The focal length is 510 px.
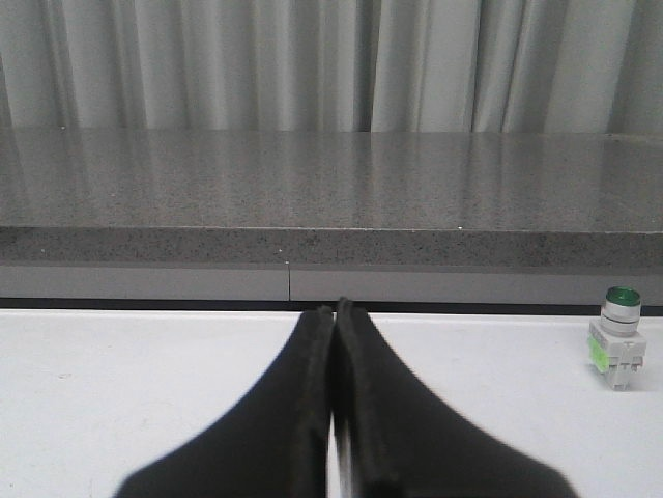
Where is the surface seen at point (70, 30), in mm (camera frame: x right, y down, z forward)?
(-522, -389, 1023)

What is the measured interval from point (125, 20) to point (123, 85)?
0.13 meters

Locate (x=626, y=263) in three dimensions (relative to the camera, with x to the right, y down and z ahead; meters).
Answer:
(0.292, 0.037, 0.510)

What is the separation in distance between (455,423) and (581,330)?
0.50 meters

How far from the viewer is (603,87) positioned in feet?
3.52

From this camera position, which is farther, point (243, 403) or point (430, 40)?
point (430, 40)

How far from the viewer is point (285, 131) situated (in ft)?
3.60

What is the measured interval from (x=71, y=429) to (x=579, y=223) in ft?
1.61

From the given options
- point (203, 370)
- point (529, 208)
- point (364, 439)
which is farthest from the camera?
point (529, 208)

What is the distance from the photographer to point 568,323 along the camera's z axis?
0.53 meters

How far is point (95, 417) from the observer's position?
39.0 cm

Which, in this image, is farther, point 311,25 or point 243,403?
point 311,25

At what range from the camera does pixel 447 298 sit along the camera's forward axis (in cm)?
54.4

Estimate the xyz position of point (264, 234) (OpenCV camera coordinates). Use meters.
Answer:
(-0.069, 0.009, 0.513)

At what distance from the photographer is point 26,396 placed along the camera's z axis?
411mm

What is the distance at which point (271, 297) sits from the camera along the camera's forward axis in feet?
1.81

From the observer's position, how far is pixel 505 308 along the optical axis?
0.54 meters

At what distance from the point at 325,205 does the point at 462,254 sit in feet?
0.54

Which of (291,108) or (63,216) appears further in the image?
(291,108)

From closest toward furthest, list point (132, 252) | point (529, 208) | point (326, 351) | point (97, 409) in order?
1. point (326, 351)
2. point (97, 409)
3. point (132, 252)
4. point (529, 208)

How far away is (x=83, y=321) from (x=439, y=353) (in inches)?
14.14

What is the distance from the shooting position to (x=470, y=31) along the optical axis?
3.323 ft

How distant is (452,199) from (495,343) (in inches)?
7.34
